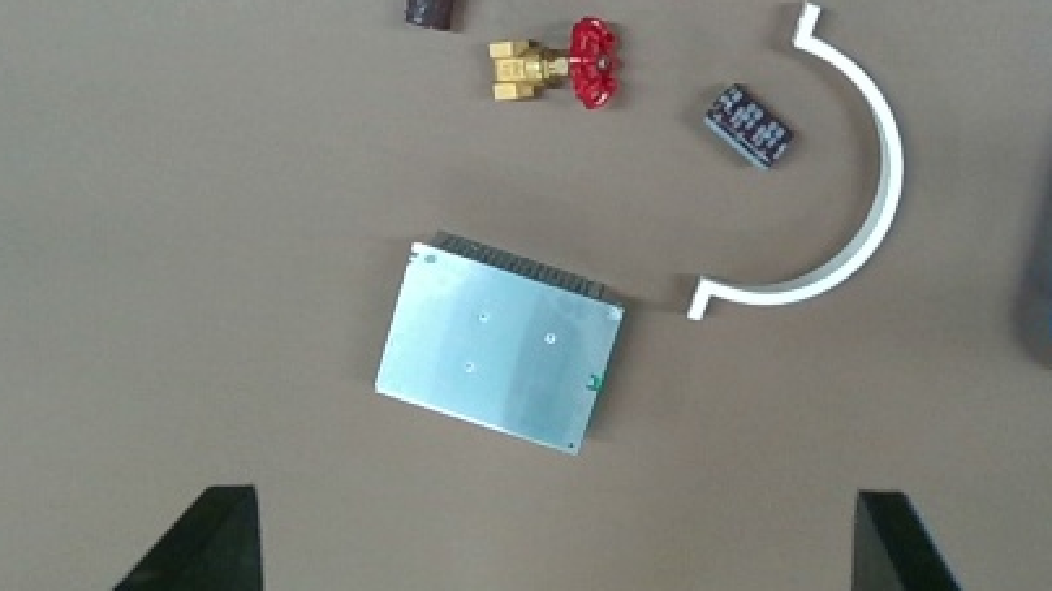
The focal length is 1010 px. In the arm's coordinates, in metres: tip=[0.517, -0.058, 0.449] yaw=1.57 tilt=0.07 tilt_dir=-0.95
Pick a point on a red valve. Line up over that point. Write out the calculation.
Red valve: at (592, 61)
Where the gripper would land: (648, 169)
Gap right in the picture ≈ -0.029 m
Gap up in the picture ≈ 0.068 m
Picture right, in the arm's axes = (cos(yaw), sin(yaw)) = (cos(1.57), sin(1.57)) = (0.001, 1.000)
Picture up, in the arm's axes = (-sin(yaw), cos(yaw)) = (-1.000, 0.001)
Move = gap right · picture right + gap up · picture up = -0.029 · (0.001, 1.000) + 0.068 · (-1.000, 0.001) = (-0.068, -0.029) m
Target = tip + move = (0.517, -0.058) + (-0.068, -0.029) = (0.449, -0.087) m
Length of the move = √((-0.068)² + (-0.029)²) = 0.074 m
Lined up already (within 0.02 m)? 0.074 ≥ 0.02, so no
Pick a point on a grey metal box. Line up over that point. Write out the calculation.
Grey metal box: at (498, 342)
Where the gripper would land: (648, 169)
Gap right in the picture ≈ -0.089 m
Gap up in the picture ≈ -0.098 m
Picture right, in the arm's axes = (cos(yaw), sin(yaw)) = (cos(1.57), sin(1.57)) = (0.001, 1.000)
Picture up, in the arm's axes = (-sin(yaw), cos(yaw)) = (-1.000, 0.001)
Move = gap right · picture right + gap up · picture up = -0.089 · (0.001, 1.000) + (-0.098) · (-1.000, 0.001) = (0.098, -0.089) m
Target = tip + move = (0.517, -0.058) + (0.098, -0.089) = (0.615, -0.147) m
Length of the move = √(0.098² + (-0.089)²) = 0.132 m
Lined up already (within 0.02 m)? 0.132 ≥ 0.02, so no
